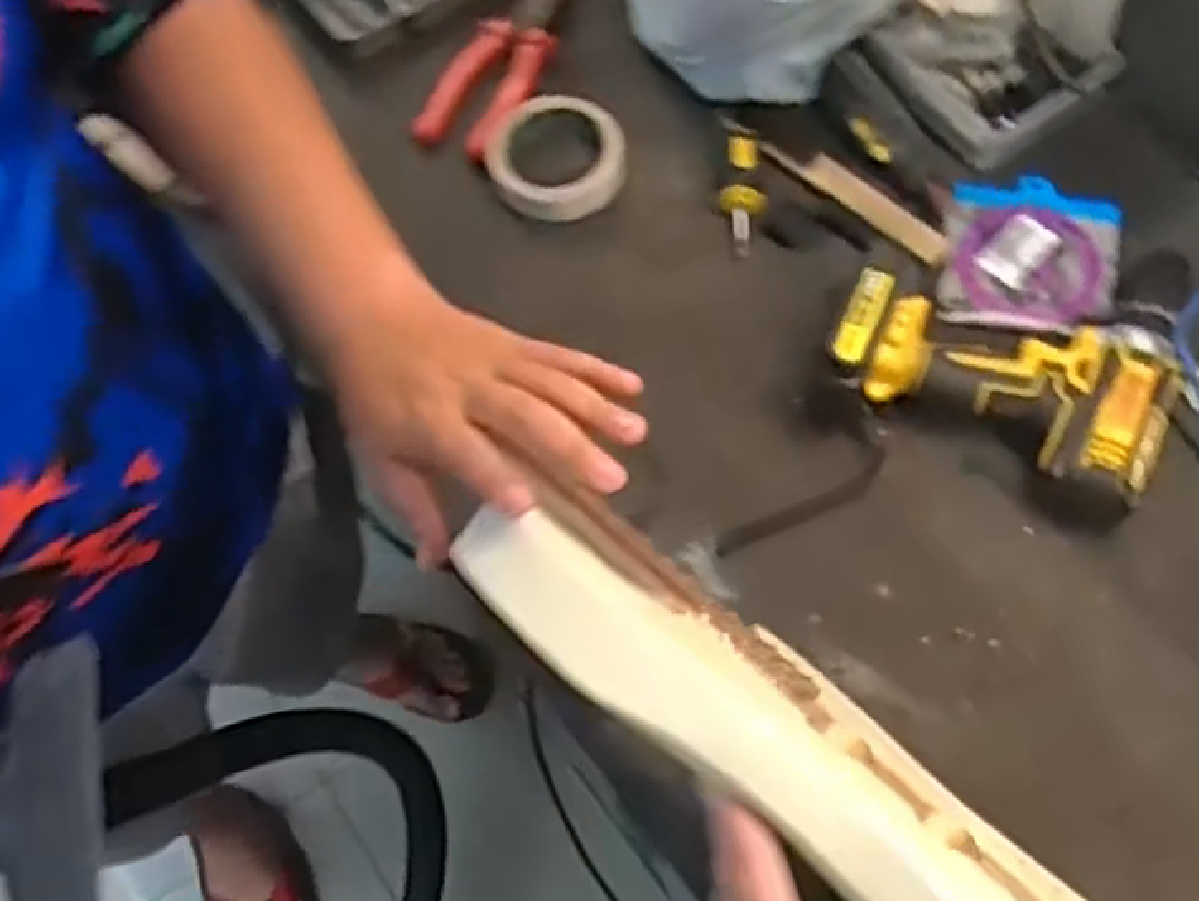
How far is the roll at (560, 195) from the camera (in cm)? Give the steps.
Endpoints: (483, 158), (626, 158)
Physical size ≈ 10.5 cm
Size in the image = 626 - 483 = 143 px
Focal length ≈ 1220 px
Depth = focal length × physical size / size in the image = 1220 × 10.5 / 143 = 89.6 cm
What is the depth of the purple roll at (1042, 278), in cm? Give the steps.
Endpoints: (950, 268), (1105, 268)
Physical size ≈ 10.6 cm
Size in the image = 1105 - 950 = 155 px
Depth = focal length × physical size / size in the image = 1220 × 10.6 / 155 = 83.4 cm
